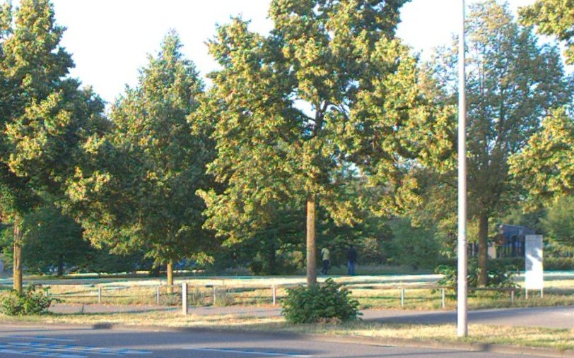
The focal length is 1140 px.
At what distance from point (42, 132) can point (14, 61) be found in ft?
8.65

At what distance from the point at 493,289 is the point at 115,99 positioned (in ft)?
47.1

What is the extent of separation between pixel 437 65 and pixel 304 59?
35.7 feet

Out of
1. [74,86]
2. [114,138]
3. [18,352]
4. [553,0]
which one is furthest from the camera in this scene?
[114,138]

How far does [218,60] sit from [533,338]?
31.1 feet

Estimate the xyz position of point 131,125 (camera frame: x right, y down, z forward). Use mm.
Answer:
(-5486, -1818, 40133)

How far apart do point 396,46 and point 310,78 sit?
2.16 meters

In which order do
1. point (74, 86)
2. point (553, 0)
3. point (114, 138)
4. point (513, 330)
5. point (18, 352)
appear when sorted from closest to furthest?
point (18, 352) < point (553, 0) < point (513, 330) < point (74, 86) < point (114, 138)

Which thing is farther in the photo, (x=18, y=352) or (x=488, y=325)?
(x=488, y=325)

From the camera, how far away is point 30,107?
32.8m

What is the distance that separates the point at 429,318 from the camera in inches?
1187

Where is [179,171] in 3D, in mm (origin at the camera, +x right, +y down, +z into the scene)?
(-3765, -266, 40184)

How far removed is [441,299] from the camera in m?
34.1

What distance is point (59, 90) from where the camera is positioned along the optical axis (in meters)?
34.5

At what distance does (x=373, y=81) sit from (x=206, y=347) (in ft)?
27.9

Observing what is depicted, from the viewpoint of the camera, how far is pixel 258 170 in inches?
1113

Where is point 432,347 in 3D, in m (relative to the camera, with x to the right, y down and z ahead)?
(2.79, 3.13, 22.44)

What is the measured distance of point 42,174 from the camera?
3272 centimetres

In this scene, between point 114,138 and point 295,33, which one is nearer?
point 295,33

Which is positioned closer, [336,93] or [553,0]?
[553,0]

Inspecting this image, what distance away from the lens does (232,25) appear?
26.9m

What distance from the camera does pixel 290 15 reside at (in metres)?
28.7

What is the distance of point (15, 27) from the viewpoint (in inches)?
1299
